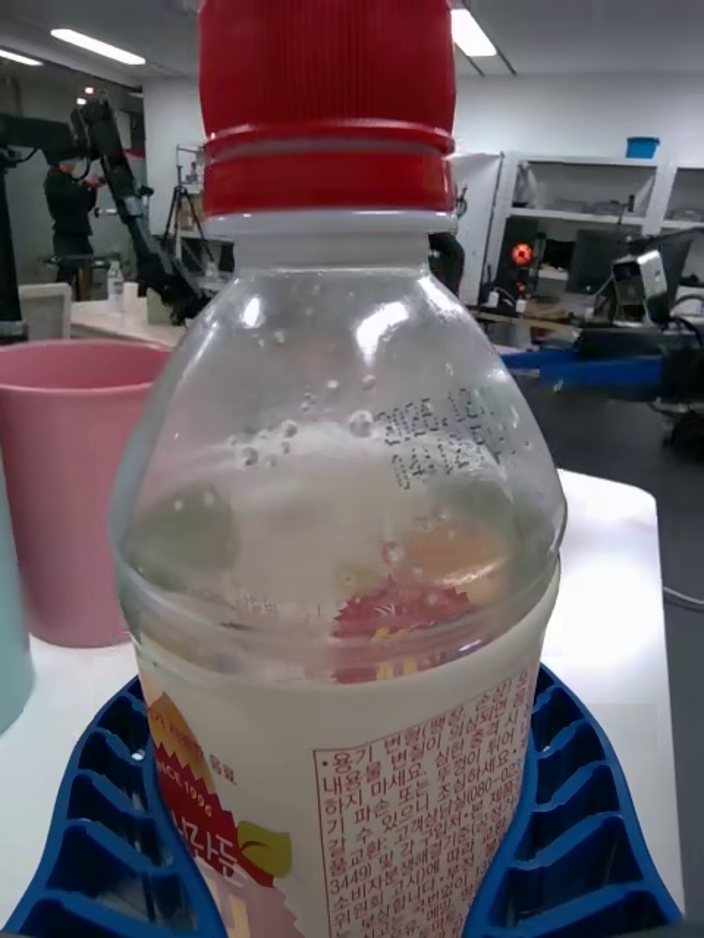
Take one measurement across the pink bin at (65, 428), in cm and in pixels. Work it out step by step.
Physical size ~ 26.5 cm
Opposite edges: (84, 342), (84, 645)
Apparent size = 645 - 342 = 303 px
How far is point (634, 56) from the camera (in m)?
5.152
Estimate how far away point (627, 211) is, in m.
5.625
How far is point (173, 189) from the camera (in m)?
7.350
